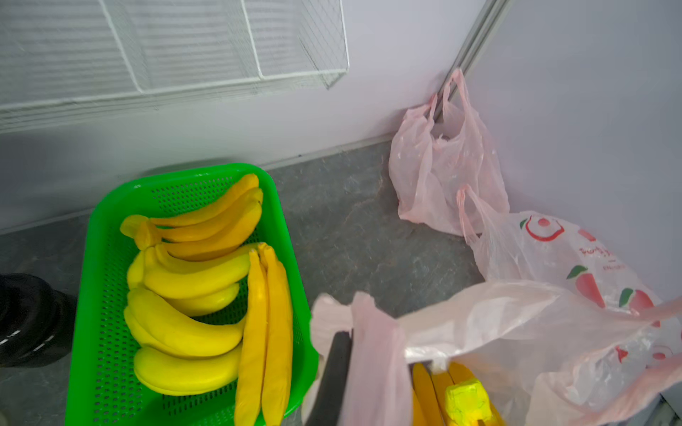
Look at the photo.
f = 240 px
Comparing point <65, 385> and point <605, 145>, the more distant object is point <605, 145>.
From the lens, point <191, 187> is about 42.9 cm away.
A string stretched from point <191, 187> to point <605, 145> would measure 77.2 cm.
